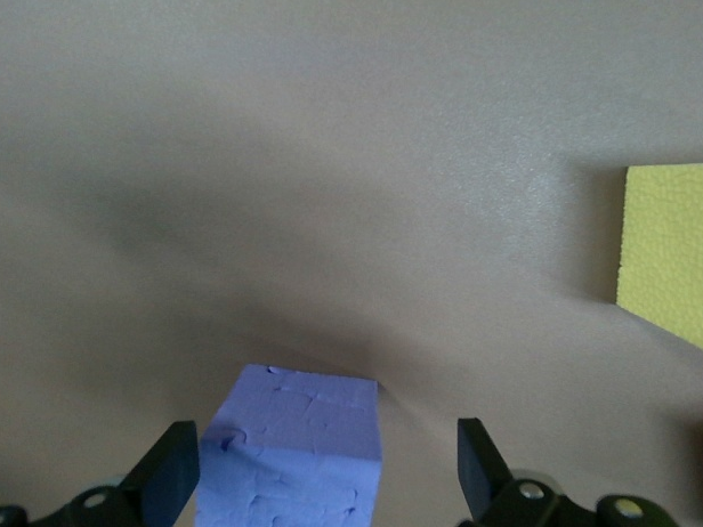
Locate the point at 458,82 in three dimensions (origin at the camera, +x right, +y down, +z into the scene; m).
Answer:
(0.043, -0.073, 0.176)

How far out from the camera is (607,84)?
173 millimetres

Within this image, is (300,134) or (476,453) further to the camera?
(300,134)

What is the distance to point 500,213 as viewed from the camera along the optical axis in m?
0.185

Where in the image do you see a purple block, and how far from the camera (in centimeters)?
(298,451), 14.7 centimeters

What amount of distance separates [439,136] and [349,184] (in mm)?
42

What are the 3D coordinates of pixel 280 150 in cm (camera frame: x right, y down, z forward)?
(-3.0, -4.7, 18.5)

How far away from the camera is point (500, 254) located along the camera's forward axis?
18.8 cm

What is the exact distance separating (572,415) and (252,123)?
192 millimetres

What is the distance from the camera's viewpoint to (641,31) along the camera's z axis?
0.169 m

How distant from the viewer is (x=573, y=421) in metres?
0.200

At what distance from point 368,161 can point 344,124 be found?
18 mm

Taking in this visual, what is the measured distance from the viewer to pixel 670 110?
17.3cm

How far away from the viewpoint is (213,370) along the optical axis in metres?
0.205

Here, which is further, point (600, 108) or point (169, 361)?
point (169, 361)

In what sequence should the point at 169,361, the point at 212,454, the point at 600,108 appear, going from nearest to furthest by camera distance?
the point at 212,454 < the point at 600,108 < the point at 169,361

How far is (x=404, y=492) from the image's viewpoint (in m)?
0.212

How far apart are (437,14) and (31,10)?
163 millimetres
